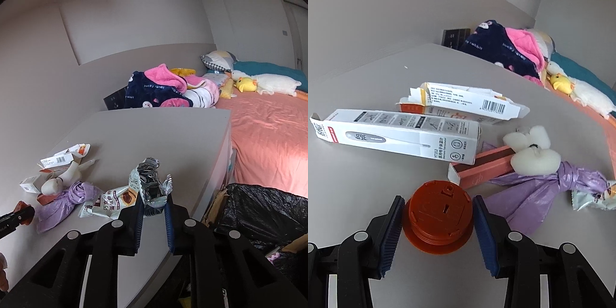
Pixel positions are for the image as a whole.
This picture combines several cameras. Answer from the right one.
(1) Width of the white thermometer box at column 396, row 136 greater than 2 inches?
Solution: No.
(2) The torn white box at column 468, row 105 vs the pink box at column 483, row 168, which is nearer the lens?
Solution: pink box
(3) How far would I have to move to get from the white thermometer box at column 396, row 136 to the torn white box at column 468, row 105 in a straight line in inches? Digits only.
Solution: 3.3
